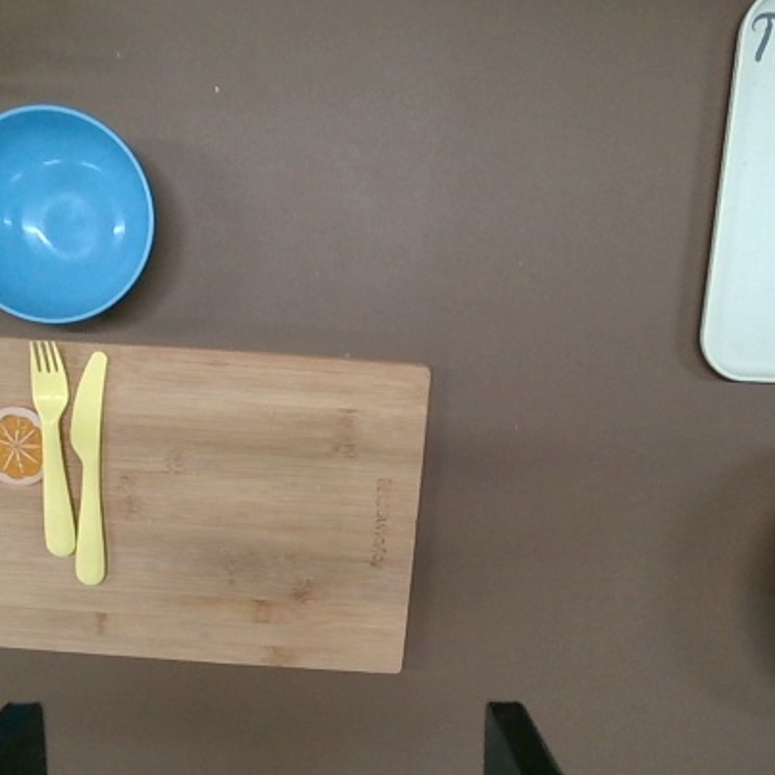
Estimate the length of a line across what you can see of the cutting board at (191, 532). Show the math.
Actual span ≈ 23.5 cm
Opposite edges: (183, 658), (205, 351)
Span in the image = √((205 - 183)² + (658 - 351)²) = 308 px
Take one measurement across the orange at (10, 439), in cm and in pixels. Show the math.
Actual span ≈ 5.6 cm
Opposite edges: (10, 406), (10, 483)
Span in the image = 483 - 406 = 77 px
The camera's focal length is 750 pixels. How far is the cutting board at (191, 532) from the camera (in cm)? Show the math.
Distance from the camera = focal length · actual span / span in the image = 750 · 23.5 / 308 = 57.2 cm
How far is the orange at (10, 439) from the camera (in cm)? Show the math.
Distance from the camera = focal length · actual span / span in the image = 750 · 5.6 / 77 = 54.5 cm
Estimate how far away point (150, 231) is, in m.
0.48
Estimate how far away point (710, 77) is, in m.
0.51
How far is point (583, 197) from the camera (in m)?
0.52
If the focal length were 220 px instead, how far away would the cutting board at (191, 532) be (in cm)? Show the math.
Distance from the camera = focal length · actual span / span in the image = 220 · 23.5 / 308 = 16.8 cm
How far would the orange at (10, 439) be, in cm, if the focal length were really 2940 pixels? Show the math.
Distance from the camera = focal length · actual span / span in the image = 2940 · 5.6 / 77 = 213.8 cm
